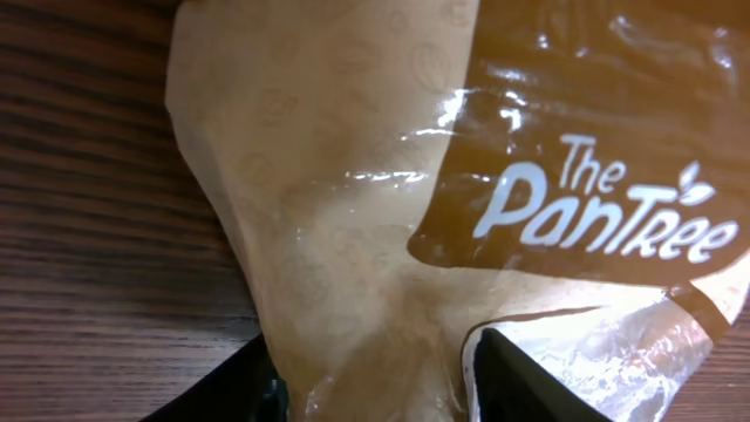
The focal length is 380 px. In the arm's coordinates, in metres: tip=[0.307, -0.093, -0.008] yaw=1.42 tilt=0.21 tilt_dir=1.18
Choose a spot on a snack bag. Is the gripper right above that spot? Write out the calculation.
Snack bag: at (466, 158)
Where the gripper would land: (371, 346)
Offset right in the image ~ 0.019 m
Offset up in the image ~ 0.047 m
Image right, in the arm's axes = (cos(yaw), sin(yaw)) = (cos(1.42), sin(1.42)) = (0.150, 0.989)
Image up, in the arm's axes = (-sin(yaw), cos(yaw)) = (-0.989, 0.150)
Move = offset right * image right + offset up * image up = 0.019 * (0.150, 0.989) + 0.047 * (-0.989, 0.150) = (-0.044, 0.026) m
New position = tip + move = (0.307, -0.093) + (-0.044, 0.026) = (0.263, -0.067) m
Length of the move = sqrt((-0.044)**2 + 0.026**2) = 0.051 m
Lined up (within 0.02 m)? 0.051 >= 0.02, so no
